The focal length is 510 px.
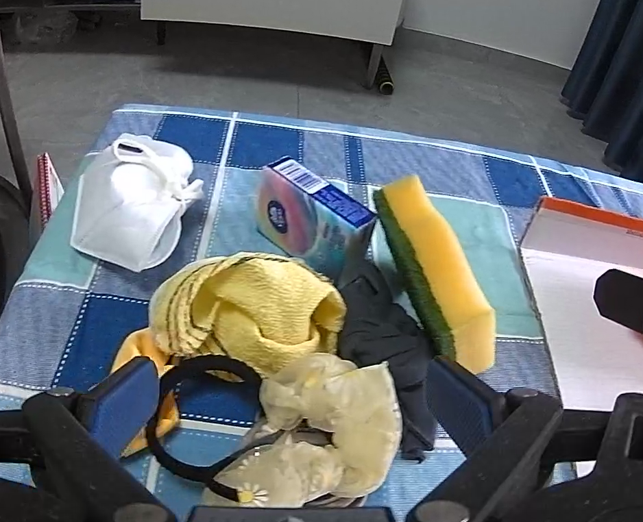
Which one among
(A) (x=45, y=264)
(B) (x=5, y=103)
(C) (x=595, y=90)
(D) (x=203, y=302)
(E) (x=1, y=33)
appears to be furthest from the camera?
(C) (x=595, y=90)

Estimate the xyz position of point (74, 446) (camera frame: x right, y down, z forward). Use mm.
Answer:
(-41, 32, 75)

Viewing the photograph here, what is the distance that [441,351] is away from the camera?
9.37 inches

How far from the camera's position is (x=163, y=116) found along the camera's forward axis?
42.1 centimetres

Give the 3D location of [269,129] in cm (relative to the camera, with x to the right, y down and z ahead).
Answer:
(-4.4, -11.3, 43.0)

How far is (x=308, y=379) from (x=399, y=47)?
1586 mm

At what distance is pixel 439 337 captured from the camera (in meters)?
0.234

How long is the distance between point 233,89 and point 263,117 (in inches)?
33.64

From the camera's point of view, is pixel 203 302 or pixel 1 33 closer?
pixel 203 302

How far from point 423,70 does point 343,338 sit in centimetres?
143.7

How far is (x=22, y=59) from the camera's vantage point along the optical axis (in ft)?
3.965

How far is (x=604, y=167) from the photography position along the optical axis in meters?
1.317

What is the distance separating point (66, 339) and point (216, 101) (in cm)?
103.0

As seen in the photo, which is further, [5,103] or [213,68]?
[213,68]

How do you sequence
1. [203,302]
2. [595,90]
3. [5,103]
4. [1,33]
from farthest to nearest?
[595,90]
[1,33]
[5,103]
[203,302]

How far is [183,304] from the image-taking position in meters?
0.229

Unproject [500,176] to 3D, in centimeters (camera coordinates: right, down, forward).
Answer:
(16.4, -7.6, 44.3)

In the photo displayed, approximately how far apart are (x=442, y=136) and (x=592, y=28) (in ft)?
2.404

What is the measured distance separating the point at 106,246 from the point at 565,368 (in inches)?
11.45

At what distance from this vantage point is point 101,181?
0.971ft

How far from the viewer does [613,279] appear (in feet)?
0.539

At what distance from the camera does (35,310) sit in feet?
0.850

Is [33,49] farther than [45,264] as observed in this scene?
Yes
